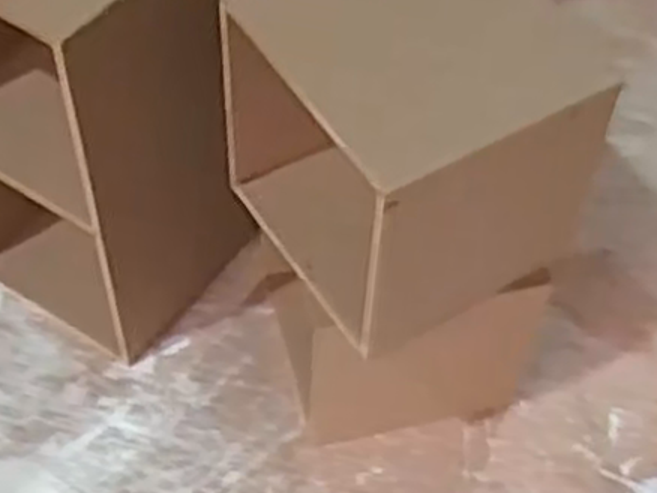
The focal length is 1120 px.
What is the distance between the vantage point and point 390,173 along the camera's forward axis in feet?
1.26

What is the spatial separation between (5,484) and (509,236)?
10.96 inches

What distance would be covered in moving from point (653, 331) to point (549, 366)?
0.07m

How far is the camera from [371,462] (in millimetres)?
554

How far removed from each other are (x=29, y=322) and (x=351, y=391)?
0.18 m

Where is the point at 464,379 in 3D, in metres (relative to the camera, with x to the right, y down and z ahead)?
(0.069, 0.068, 0.560)

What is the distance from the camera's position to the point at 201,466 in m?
0.56

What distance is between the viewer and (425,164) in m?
0.39

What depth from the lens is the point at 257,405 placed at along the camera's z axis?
57.6 centimetres

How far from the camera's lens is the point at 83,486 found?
0.55 metres

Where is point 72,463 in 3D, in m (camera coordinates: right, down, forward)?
(-0.127, 0.108, 0.556)

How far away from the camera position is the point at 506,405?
1.878 ft

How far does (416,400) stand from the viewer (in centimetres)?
56.4

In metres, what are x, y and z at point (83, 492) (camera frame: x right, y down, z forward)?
(-0.120, 0.121, 0.547)

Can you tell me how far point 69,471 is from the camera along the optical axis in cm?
55.4
